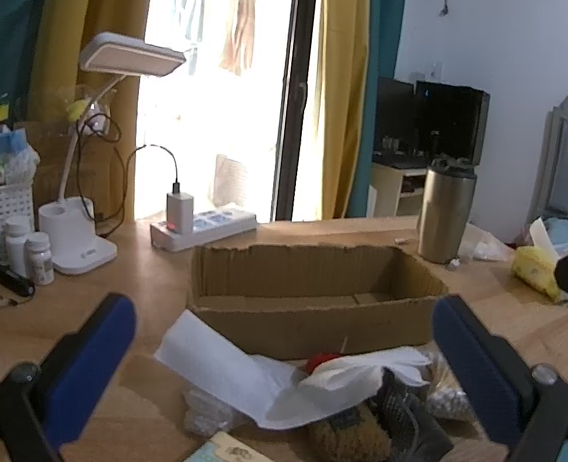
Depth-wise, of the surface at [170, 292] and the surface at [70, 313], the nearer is the surface at [70, 313].
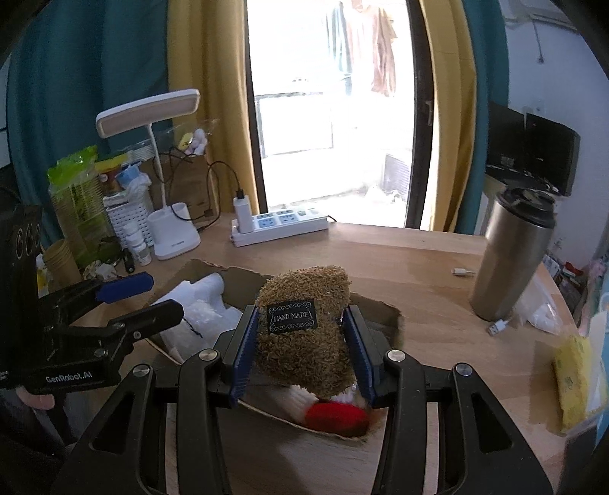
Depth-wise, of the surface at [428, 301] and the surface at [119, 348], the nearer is the surface at [119, 348].
